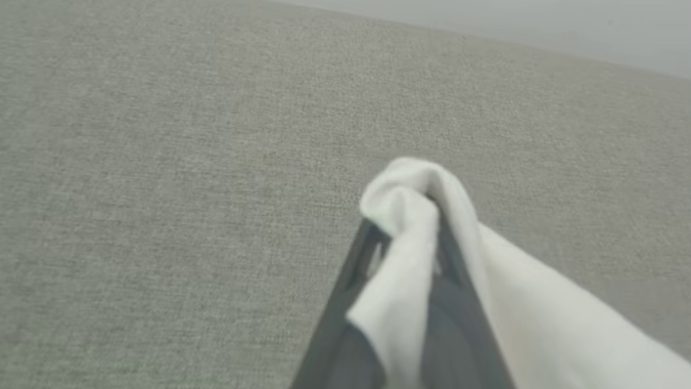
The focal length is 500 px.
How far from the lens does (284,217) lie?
0.21 meters

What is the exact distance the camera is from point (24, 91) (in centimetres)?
24.8

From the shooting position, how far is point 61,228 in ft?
0.64

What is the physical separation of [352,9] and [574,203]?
0.41 m

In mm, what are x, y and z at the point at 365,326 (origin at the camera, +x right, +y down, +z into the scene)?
(3, 18, 69)

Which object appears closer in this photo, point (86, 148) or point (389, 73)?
point (86, 148)

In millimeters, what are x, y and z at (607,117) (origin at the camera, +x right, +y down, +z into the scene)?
(172, -51, 308)

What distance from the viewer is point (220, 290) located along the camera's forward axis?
184 millimetres

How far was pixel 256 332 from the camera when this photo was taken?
175 millimetres

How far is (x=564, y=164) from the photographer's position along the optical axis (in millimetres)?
260

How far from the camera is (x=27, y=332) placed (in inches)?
6.62

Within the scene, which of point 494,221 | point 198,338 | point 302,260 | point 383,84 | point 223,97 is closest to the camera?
point 198,338

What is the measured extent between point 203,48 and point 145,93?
2.19 inches

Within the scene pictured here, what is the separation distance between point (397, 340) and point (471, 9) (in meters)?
0.56

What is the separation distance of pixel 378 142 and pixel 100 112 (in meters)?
0.13

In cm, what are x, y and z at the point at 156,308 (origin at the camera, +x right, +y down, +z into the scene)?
(-6.2, 3.7, 17.7)

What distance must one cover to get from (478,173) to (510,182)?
0.66 inches

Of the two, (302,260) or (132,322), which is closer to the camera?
(132,322)

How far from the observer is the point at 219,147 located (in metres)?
0.23

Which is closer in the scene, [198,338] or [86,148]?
[198,338]

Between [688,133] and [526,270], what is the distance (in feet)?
0.96

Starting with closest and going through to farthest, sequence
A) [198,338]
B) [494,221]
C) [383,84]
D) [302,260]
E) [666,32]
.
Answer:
[198,338] < [302,260] < [494,221] < [383,84] < [666,32]

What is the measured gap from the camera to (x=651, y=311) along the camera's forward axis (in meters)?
0.20
